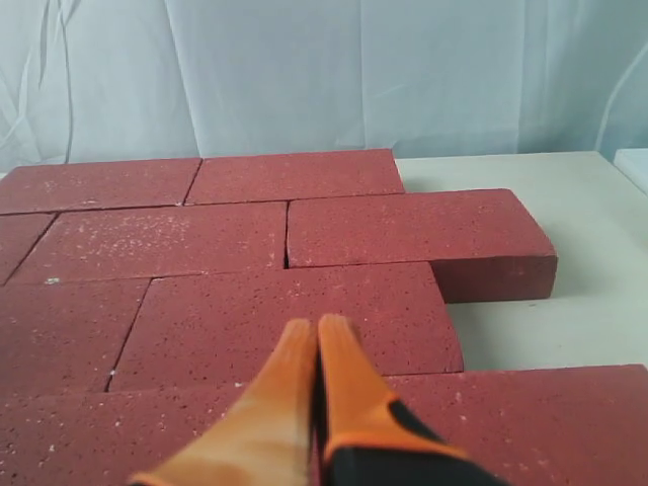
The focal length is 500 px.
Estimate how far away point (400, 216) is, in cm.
49.2
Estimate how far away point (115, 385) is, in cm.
33.3
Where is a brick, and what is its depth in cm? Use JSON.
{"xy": [489, 252], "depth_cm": 43.5}
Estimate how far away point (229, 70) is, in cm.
66.6
